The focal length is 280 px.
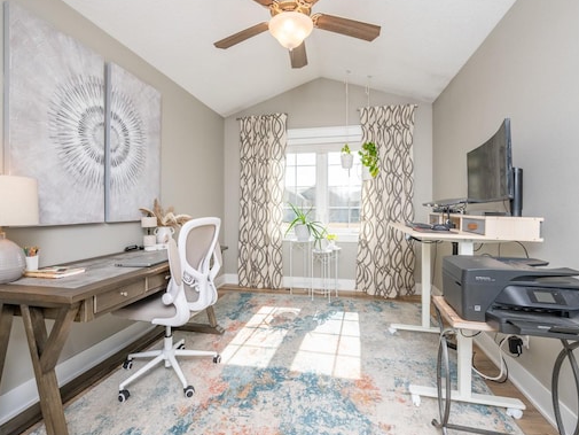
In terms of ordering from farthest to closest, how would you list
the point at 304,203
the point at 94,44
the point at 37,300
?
the point at 304,203 → the point at 94,44 → the point at 37,300

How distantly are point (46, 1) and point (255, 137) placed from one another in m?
2.54

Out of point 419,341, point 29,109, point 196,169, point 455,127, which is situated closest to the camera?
point 29,109

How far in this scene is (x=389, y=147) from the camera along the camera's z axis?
3.64 metres

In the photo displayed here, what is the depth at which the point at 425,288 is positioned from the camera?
2.55 m

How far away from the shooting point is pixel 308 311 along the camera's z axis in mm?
3125

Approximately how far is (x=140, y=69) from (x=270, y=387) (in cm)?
270

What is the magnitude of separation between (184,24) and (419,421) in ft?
10.2

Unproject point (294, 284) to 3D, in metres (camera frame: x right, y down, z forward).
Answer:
(0.06, 0.93, 4.01)

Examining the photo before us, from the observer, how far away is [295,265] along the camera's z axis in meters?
4.00

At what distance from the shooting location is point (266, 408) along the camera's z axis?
64.2 inches

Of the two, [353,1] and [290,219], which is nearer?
[353,1]

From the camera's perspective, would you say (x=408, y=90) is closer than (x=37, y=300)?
No

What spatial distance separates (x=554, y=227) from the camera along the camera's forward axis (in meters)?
1.53

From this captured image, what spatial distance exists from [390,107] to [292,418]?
3499 mm

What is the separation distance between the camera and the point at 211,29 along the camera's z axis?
7.63ft

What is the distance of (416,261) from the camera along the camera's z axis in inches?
145

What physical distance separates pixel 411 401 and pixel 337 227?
95.3 inches

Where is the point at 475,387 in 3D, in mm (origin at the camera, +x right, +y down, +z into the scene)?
(1168, 1066, 1843)

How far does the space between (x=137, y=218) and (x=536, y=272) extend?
2.60 m

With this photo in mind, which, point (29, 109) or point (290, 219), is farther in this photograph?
point (290, 219)

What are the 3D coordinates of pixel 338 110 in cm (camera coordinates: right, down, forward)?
(67, -146, 382)

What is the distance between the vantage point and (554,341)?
5.06 feet
